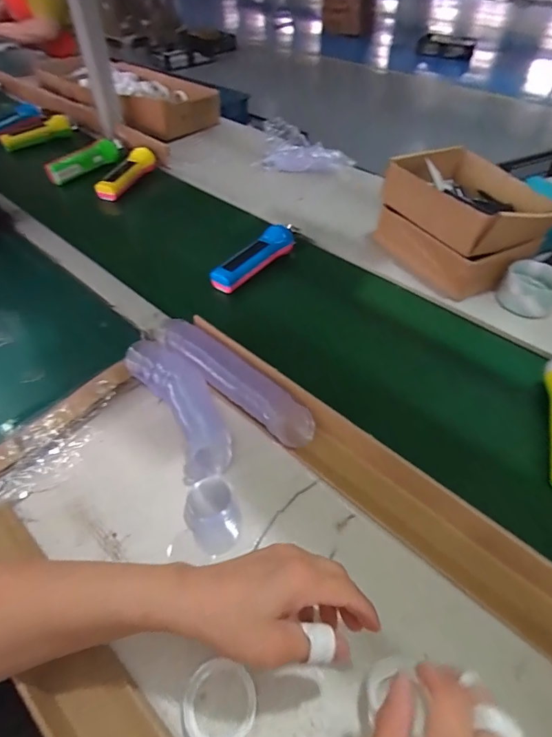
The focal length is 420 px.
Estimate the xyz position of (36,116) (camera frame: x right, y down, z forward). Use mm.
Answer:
(-666, -703, 1119)

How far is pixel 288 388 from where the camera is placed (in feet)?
1.60

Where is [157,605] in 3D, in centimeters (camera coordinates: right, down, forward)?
(-7.6, 15.1, 27.9)

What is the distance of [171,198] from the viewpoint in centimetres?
89.2

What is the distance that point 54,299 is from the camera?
662 mm

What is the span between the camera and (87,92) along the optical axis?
1.13m

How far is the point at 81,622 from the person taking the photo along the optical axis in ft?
0.93

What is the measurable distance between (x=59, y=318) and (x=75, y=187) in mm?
439

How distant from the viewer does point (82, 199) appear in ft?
2.93

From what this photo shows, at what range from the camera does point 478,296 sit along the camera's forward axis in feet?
2.16

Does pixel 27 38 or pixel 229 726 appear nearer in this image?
pixel 229 726

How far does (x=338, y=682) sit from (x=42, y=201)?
1.03m

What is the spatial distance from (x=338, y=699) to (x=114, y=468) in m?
0.30

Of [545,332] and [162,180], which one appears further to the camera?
[162,180]

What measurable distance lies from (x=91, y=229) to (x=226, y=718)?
90.7 centimetres

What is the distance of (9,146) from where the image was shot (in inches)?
41.22

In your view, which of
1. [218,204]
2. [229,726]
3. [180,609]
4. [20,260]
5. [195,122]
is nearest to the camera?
[180,609]

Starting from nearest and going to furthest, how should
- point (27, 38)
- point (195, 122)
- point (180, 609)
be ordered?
point (180, 609) → point (195, 122) → point (27, 38)

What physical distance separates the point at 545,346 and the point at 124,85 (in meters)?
1.33

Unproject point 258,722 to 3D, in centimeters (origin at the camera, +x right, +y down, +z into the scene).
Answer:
(-1.3, 26.8, 33.7)

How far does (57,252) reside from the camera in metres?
0.72

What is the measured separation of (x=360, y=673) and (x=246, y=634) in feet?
0.45

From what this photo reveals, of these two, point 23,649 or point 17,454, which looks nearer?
point 23,649
